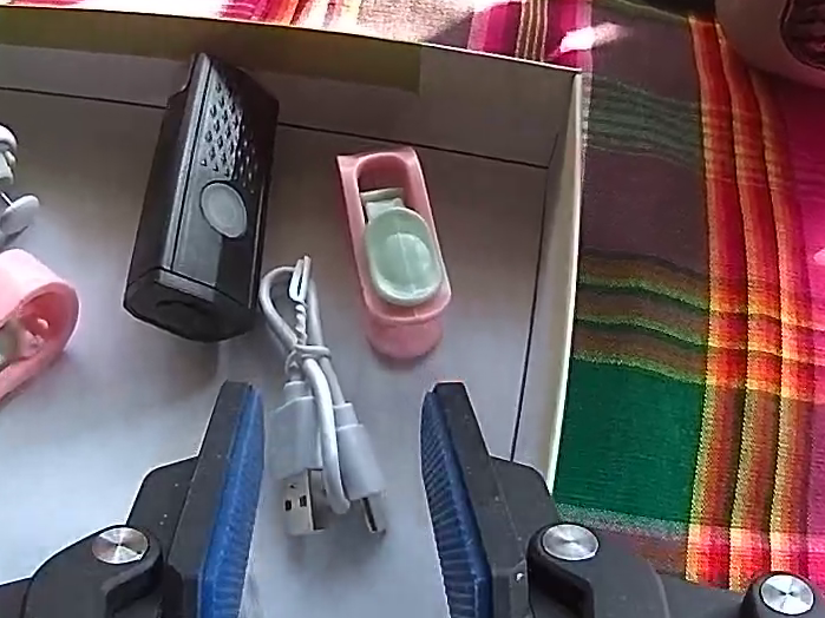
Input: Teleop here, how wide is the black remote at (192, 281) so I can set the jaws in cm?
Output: 2.7 centimetres.
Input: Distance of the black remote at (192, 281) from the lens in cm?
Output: 14.2 centimetres.
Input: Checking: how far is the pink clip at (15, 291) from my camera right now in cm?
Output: 14.6 centimetres.
